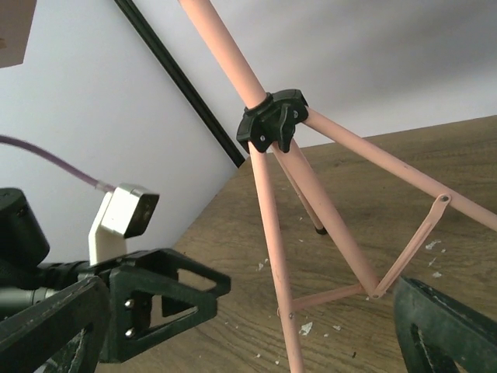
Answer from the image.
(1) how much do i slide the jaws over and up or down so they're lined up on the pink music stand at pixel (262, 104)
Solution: 8 mm right, 30 mm up
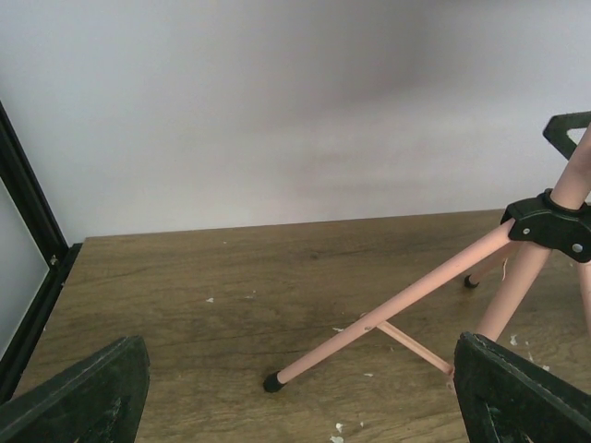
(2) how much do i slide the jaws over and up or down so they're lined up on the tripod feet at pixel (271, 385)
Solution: 31 mm left, 261 mm down
